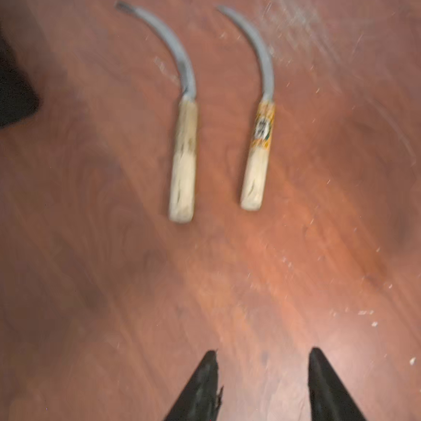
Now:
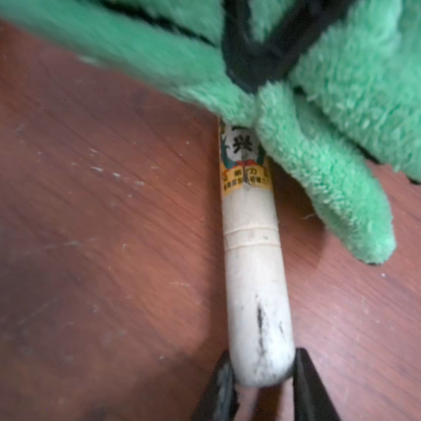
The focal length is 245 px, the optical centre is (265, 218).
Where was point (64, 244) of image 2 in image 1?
[267, 289]
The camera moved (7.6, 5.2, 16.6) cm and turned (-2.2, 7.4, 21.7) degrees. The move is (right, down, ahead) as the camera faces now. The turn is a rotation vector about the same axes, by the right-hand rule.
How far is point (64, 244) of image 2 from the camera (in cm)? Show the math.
In image 1: (267, 289)
Lens distortion: small, but non-square pixels can throw off triangulation
Estimated depth ≈ 10.0 cm
